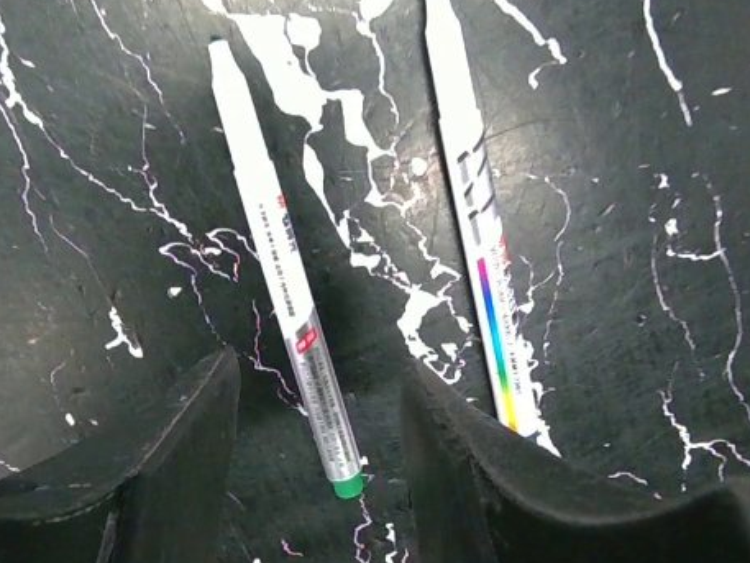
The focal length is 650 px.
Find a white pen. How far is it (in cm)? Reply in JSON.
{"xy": [253, 166], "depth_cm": 15.6}
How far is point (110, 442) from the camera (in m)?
0.092
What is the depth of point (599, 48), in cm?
15.7
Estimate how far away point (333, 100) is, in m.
0.157
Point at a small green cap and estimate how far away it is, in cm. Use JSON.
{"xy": [347, 489], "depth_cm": 18.6}
